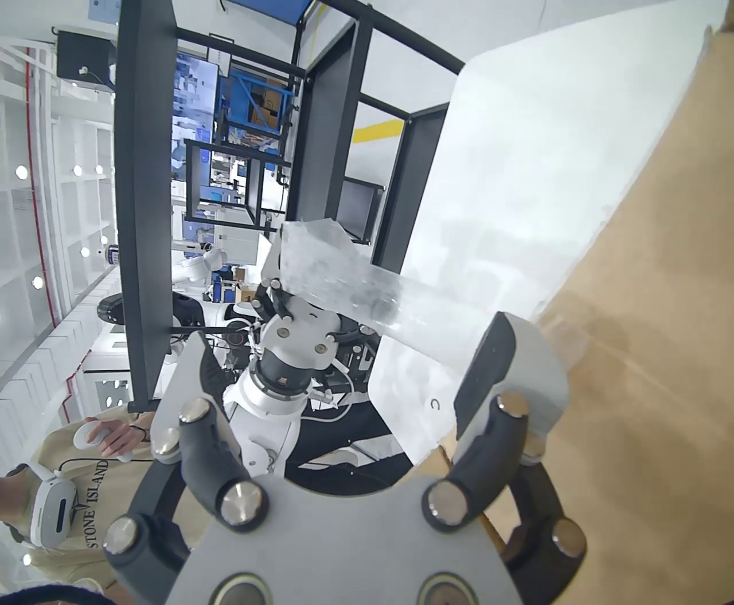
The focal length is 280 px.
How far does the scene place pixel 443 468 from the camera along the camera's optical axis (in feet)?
0.589

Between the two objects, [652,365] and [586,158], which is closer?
[652,365]

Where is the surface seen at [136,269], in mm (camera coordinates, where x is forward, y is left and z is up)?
(448, 378, 47)

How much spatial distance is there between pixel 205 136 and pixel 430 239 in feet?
9.989

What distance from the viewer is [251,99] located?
259.0cm

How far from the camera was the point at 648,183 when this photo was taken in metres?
0.096

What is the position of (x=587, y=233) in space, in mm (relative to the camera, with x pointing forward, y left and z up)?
(249, -209, 60)

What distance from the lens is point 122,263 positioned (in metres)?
0.434

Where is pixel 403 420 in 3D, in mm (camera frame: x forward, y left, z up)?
(480, -70, -214)

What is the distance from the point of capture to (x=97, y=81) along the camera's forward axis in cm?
216.0

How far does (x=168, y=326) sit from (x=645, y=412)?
2.829ft

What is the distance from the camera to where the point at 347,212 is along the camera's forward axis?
5.810 feet

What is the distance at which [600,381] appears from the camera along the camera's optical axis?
110 millimetres

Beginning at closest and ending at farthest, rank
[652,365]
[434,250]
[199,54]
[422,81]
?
[652,365]
[434,250]
[422,81]
[199,54]

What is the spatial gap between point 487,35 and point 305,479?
1.762 metres

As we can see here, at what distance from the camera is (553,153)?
27.7 cm

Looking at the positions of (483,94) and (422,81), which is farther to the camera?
(422,81)

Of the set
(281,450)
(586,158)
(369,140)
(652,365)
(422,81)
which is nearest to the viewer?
(652,365)

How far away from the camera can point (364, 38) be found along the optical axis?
1.421 feet

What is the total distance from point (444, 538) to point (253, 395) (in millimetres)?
271

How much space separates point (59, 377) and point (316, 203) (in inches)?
183.77

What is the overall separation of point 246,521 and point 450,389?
386mm

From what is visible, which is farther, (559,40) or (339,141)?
(339,141)
